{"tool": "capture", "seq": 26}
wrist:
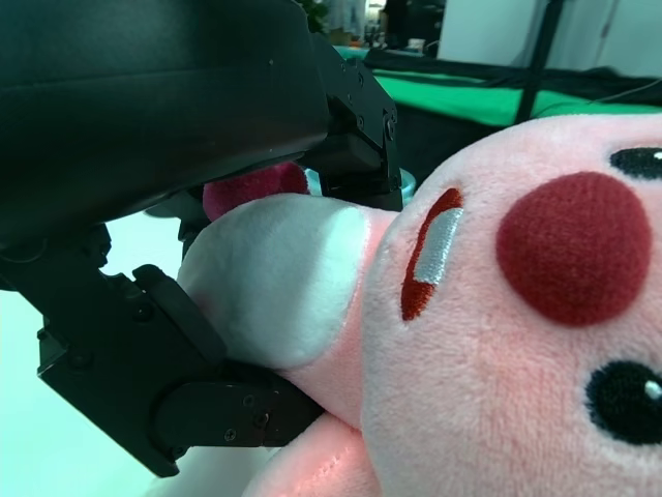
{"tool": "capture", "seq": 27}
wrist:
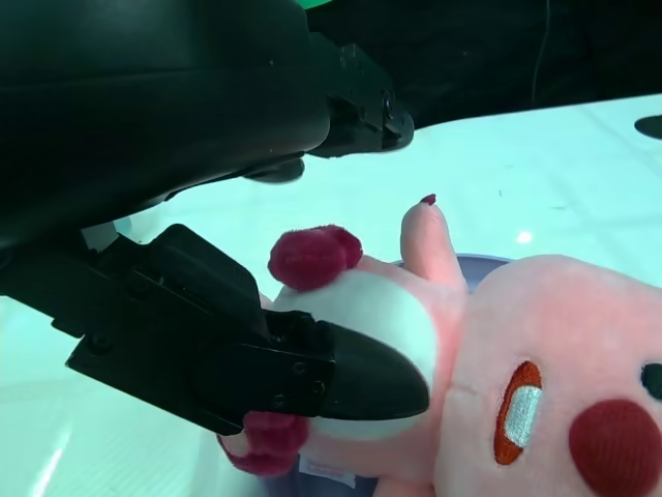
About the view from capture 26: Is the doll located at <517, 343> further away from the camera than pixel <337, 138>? No
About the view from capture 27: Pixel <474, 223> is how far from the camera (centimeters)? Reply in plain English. Somewhere near 32.8 cm.
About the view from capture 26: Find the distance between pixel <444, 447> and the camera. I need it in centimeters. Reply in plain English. Depth: 6.4 cm.
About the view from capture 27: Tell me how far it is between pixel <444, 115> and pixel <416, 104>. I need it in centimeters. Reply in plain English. I'd say 5.2 cm.
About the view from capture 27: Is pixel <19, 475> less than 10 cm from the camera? No
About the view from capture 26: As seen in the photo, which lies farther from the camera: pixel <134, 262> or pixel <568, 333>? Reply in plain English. Pixel <134, 262> is deeper.
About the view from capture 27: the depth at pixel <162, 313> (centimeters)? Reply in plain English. Pixel <162, 313> sits about 8.0 cm away.
